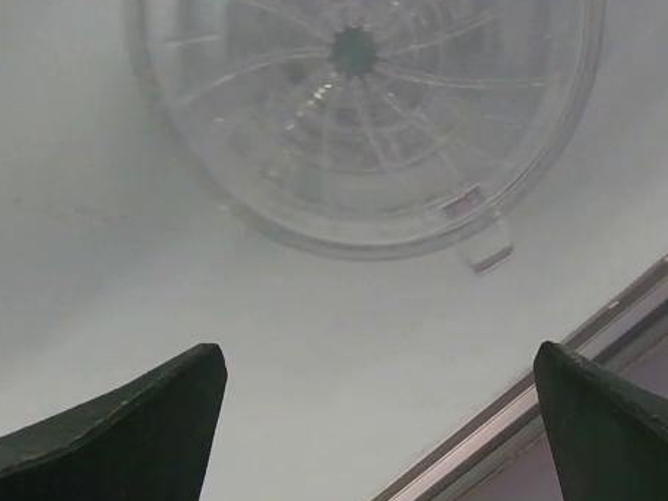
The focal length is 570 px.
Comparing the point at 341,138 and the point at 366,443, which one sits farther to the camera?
the point at 366,443

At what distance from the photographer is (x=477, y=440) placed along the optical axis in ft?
0.88

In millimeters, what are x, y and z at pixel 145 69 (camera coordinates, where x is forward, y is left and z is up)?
(212, 66, 64)

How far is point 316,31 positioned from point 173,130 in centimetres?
6.3

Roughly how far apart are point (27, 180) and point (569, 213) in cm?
21.1

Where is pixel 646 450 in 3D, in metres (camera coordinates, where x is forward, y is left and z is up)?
(0.081, -0.047, -0.030)

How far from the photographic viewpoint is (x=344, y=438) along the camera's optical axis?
0.848 feet

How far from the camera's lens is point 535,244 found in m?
0.23

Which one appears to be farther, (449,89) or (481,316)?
(481,316)

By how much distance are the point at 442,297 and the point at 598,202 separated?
0.08 meters

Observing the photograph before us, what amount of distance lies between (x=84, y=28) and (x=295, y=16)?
0.07 m

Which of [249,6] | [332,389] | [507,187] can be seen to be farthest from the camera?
[332,389]

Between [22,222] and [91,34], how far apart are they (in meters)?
0.07

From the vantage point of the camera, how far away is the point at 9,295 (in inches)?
9.22

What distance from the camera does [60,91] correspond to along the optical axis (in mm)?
213

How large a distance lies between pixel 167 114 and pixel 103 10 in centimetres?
3.8

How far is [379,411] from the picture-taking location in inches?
10.03

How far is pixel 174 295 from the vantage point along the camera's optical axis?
23.6 centimetres

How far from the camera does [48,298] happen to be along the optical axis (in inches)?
9.25

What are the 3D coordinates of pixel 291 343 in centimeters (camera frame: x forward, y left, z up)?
(24.4, 1.8, -4.0)

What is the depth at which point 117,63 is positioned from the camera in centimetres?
21.1

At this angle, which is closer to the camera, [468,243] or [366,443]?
[468,243]

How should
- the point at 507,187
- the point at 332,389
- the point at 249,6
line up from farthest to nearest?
the point at 332,389, the point at 507,187, the point at 249,6
